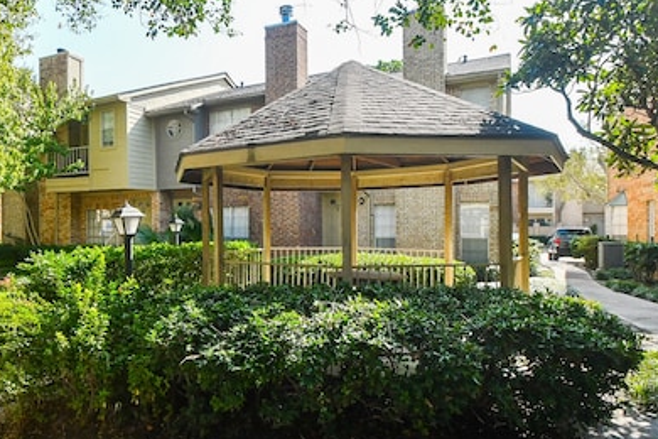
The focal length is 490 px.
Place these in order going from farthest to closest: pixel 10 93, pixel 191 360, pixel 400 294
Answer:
pixel 10 93, pixel 400 294, pixel 191 360

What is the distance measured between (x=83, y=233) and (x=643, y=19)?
20829 millimetres

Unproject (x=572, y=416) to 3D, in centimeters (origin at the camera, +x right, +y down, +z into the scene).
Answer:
(186, 155, 429)

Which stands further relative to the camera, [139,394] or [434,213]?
[434,213]

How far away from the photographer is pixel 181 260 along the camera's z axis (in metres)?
11.9

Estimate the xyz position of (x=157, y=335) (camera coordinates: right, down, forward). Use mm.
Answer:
(-1442, 970, 3969)

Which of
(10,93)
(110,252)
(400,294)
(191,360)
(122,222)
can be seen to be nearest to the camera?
(191,360)

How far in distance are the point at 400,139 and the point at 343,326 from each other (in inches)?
114

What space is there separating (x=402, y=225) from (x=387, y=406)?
512 inches

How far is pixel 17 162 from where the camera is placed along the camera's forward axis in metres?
14.7

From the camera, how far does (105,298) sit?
4862 millimetres

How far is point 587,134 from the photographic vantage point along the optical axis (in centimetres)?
760

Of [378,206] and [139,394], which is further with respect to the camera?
[378,206]

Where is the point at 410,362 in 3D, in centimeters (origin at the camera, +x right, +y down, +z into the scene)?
(59, 109, 397)

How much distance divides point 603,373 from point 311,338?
230 centimetres

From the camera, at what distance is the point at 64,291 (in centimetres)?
466

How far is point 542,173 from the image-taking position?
8746 mm

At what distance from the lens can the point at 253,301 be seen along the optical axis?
16.7 feet

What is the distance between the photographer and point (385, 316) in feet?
14.3

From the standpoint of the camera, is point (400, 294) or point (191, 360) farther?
point (400, 294)

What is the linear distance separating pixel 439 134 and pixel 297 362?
12.4ft

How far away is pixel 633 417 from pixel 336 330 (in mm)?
3922

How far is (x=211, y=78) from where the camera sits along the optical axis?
71.8 ft
